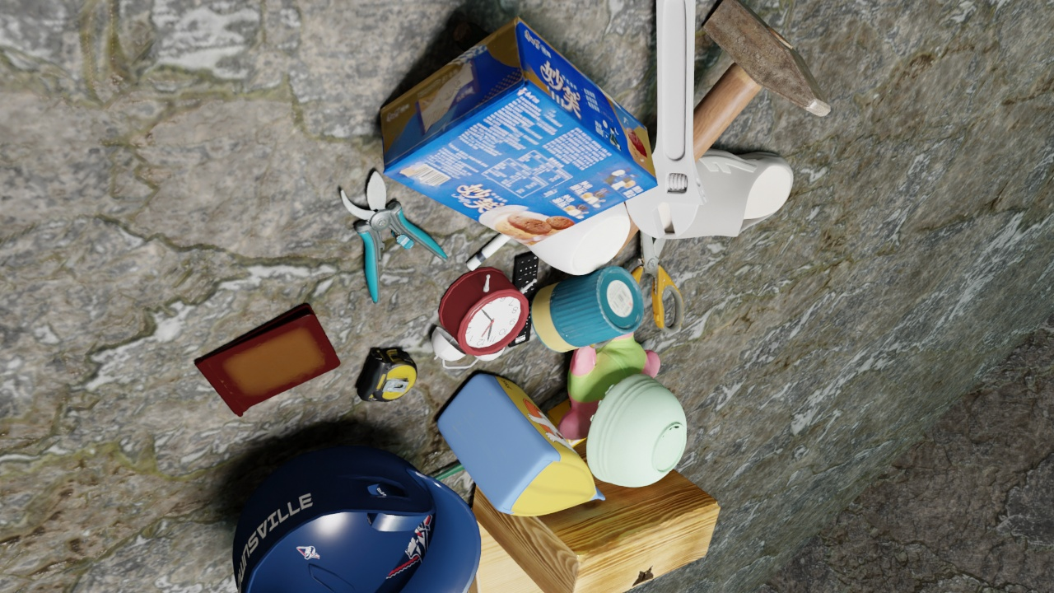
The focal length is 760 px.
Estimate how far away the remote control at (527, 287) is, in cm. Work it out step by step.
Opposite edges: (526, 252), (518, 345)
Actual size across the line of sight ≈ 11.0 cm
Size in the image = √((526 − 518)² + (345 − 252)²) = 93 px
Distance = focal length × actual size ÷ size in the image = 760 × 11.0 ÷ 93 = 89.9 cm
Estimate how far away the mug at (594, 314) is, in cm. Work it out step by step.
Opposite edges: (533, 325), (642, 293)
Actual size across the line of sight ≈ 13.2 cm
Size in the image = √((642 − 533)² + (325 − 293)²) = 114 px
Distance = focal length × actual size ÷ size in the image = 760 × 13.2 ÷ 114 = 88.0 cm
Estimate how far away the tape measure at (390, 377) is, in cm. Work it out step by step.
Opposite edges: (357, 378), (416, 378)
Actual size across the line of sight ≈ 6.5 cm
Size in the image = 416 − 357 = 59 px
Distance = focal length × actual size ÷ size in the image = 760 × 6.5 ÷ 59 = 83.7 cm
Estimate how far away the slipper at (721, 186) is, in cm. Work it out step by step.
Opposite edges: (652, 236), (782, 157)
Actual size across the line of sight ≈ 18.7 cm
Size in the image = √((782 − 652)² + (236 − 157)²) = 152 px
Distance = focal length × actual size ÷ size in the image = 760 × 18.7 ÷ 152 = 93.5 cm
